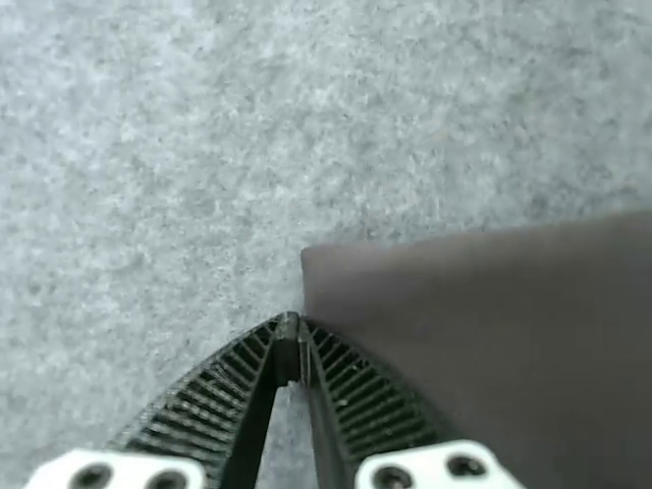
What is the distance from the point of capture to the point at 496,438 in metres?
0.118

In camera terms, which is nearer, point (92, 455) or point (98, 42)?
point (92, 455)

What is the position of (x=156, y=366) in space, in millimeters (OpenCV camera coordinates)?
(-43, 34, 127)

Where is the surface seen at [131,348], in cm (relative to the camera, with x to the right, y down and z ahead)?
(-5.0, 3.0, 12.7)

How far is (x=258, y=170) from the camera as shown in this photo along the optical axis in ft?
0.417

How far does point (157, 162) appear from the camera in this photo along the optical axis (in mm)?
129

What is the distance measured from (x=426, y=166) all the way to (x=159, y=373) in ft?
0.300

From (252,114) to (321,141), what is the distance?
0.021 metres

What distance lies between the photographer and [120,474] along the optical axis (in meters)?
0.070

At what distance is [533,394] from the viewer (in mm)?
118

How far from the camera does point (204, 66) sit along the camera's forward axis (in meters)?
0.129

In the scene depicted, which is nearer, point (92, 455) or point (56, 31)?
point (92, 455)

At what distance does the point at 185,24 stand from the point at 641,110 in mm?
126

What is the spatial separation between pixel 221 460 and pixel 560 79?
12.3cm

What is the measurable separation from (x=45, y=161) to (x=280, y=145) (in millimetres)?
66

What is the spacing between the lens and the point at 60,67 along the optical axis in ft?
0.430

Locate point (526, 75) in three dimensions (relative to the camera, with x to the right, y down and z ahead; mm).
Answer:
(57, -44, 125)

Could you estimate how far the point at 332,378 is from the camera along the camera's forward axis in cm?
9.9

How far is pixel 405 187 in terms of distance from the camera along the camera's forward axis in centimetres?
12.5

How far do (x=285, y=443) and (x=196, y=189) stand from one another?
0.073 metres
